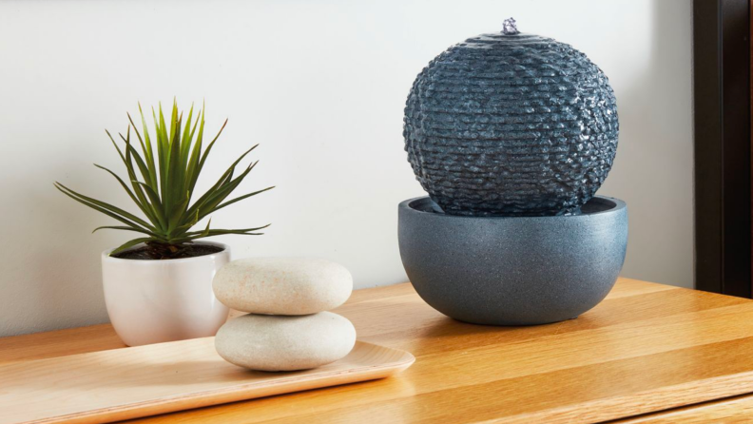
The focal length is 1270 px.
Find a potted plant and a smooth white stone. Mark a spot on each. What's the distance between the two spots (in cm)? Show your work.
Potted plant: pixel (167, 233), depth ≈ 122.3 cm
Smooth white stone: pixel (282, 285), depth ≈ 106.4 cm
Difference in the image plane ≈ 12.9 cm
Depth difference = 122.3 - 106.4 = 15.9 cm
Distance = √(difference in the image plane² + depth difference²) = √(12.9² + 15.9²) = 20.5 cm
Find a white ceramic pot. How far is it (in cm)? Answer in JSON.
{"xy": [164, 297], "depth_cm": 119.1}
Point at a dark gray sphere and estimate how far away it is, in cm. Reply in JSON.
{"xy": [511, 127], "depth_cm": 117.0}
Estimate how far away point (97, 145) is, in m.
1.332
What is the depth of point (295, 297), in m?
1.062
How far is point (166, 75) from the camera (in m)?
1.362
